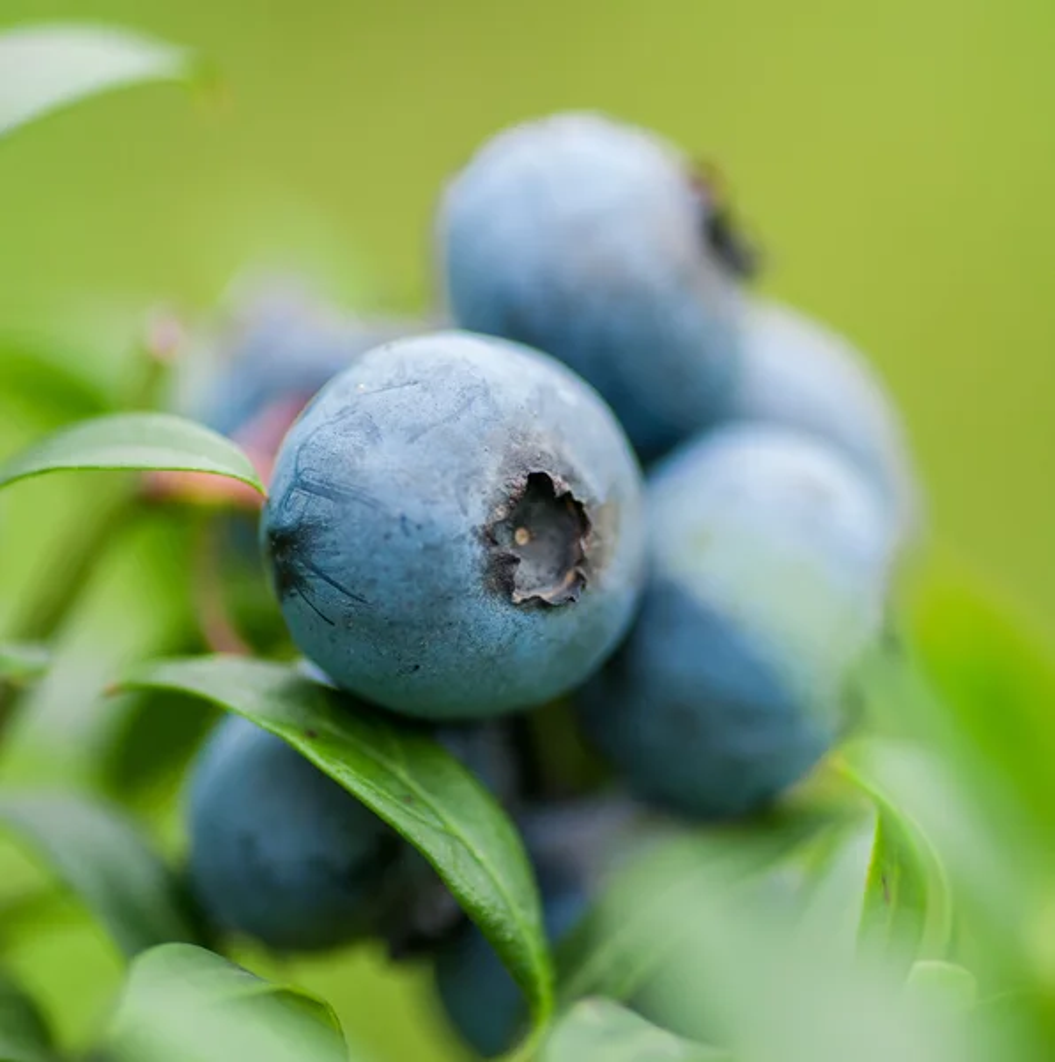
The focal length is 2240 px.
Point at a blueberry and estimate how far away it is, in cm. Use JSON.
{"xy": [746, 620], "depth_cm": 9.5}
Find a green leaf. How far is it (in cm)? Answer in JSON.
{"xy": [392, 795], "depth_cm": 8.1}
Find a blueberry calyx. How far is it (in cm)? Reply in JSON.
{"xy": [540, 544], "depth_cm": 8.5}
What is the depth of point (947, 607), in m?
0.080
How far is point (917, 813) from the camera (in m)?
0.075
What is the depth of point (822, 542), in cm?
9.6
